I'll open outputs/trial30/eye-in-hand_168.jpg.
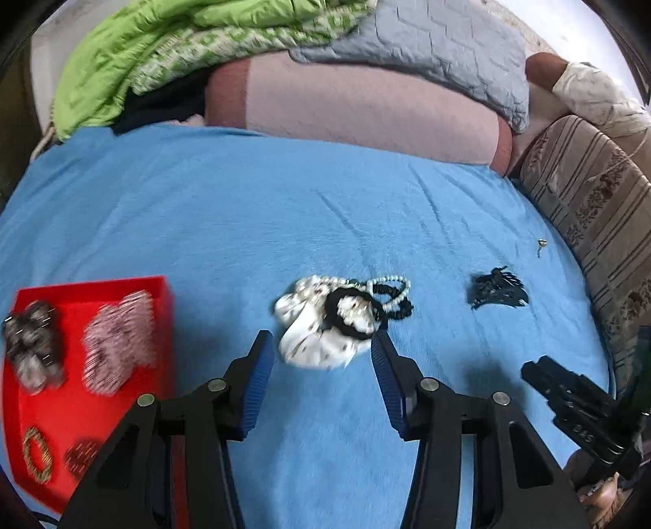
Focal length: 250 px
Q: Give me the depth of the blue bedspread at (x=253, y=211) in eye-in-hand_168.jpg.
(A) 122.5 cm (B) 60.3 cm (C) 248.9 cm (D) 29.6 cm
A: D
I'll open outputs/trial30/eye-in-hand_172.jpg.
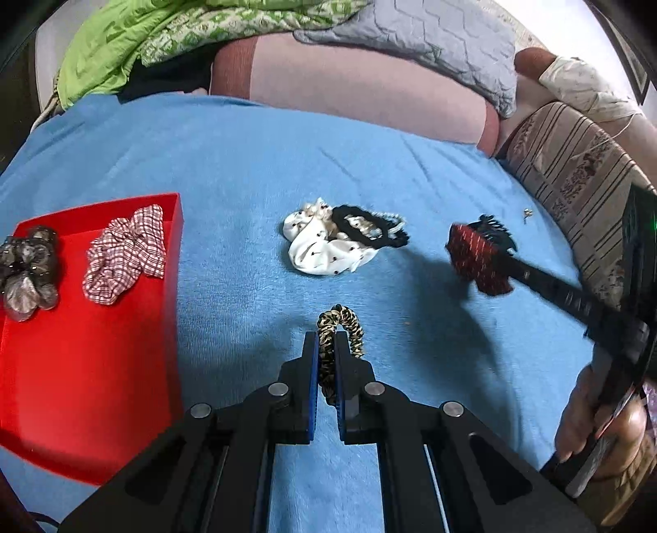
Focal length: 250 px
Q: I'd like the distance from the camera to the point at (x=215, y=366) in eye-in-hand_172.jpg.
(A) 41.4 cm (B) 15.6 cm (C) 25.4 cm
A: B
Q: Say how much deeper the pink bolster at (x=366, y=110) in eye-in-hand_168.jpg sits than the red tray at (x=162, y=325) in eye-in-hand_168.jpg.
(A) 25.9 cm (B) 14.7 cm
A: A
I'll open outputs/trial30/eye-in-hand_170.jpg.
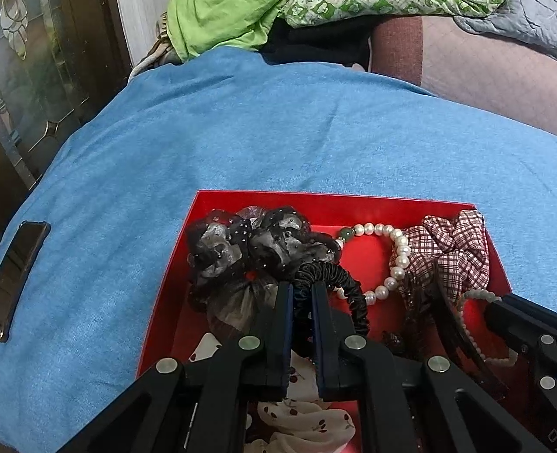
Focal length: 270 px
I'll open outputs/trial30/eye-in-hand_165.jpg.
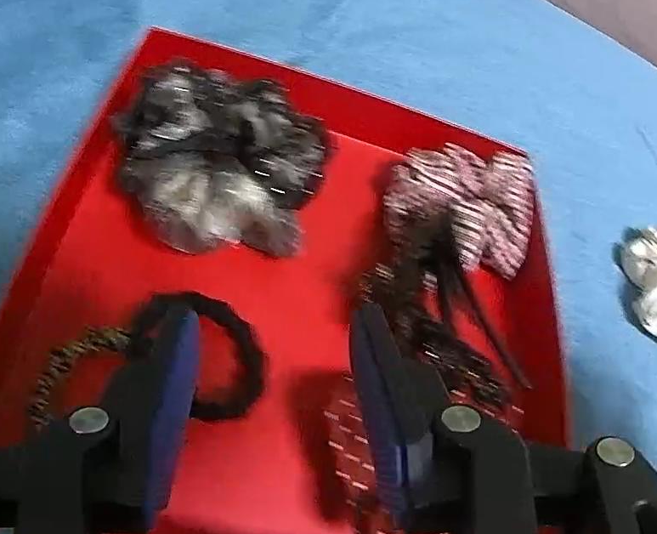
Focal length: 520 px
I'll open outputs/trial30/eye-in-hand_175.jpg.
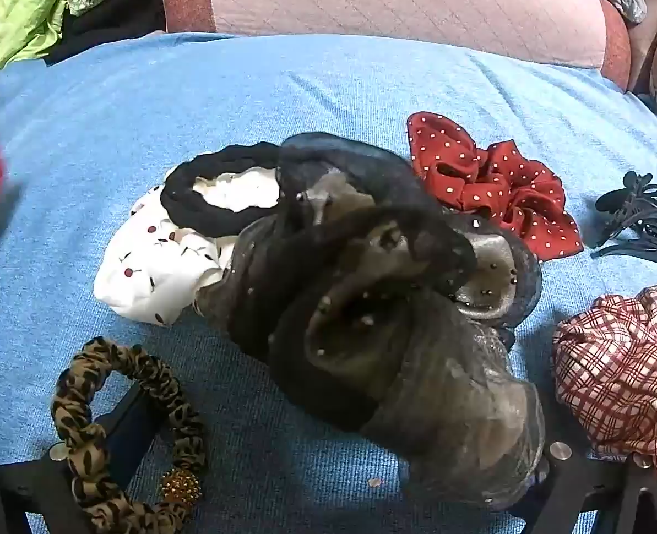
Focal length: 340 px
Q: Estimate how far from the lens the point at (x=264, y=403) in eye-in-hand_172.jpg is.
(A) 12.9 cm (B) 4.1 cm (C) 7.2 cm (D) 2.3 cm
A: C
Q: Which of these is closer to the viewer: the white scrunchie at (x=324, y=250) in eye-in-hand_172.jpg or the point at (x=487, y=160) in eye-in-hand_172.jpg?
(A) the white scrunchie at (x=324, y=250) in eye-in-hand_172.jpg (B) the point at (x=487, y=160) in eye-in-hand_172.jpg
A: A
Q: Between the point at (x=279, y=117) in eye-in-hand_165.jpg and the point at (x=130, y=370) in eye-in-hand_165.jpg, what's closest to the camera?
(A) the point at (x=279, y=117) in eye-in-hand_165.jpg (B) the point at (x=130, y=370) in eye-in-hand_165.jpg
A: B
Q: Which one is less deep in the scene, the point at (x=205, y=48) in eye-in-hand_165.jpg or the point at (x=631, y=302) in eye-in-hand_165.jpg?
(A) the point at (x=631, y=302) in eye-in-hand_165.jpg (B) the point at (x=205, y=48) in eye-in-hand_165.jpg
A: B
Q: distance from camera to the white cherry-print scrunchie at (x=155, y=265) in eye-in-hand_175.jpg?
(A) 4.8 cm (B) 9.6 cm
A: B
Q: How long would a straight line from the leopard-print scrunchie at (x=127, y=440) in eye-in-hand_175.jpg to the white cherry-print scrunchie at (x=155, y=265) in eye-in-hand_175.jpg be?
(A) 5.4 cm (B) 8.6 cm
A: A
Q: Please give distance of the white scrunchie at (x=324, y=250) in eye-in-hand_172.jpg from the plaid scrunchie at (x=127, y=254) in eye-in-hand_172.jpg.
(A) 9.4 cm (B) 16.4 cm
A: B
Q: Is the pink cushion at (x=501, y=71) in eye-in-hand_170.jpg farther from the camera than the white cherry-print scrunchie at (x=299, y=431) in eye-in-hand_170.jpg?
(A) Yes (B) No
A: A
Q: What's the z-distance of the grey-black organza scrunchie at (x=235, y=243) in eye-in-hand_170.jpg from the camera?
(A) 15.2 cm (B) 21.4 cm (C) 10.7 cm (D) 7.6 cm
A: A
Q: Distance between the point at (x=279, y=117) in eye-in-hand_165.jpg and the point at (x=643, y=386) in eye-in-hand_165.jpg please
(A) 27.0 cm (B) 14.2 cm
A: A
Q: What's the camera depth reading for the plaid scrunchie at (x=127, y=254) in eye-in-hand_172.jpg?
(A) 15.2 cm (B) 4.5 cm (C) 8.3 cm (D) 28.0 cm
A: A
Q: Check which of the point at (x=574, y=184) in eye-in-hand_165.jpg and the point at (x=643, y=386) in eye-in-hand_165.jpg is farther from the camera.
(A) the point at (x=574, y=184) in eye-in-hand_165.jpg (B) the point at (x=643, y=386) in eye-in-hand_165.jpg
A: A
